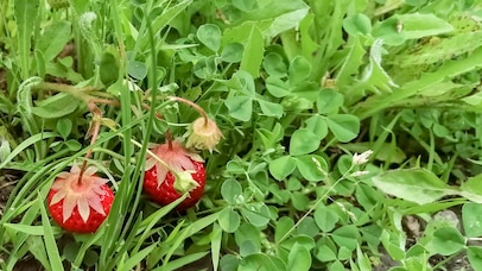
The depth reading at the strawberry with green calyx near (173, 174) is thirty-six centimetres.
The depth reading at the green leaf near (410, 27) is forty-one centimetres.
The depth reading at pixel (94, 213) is thirty-six centimetres.
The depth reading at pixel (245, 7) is forty centimetres.
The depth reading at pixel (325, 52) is forty-two centimetres.
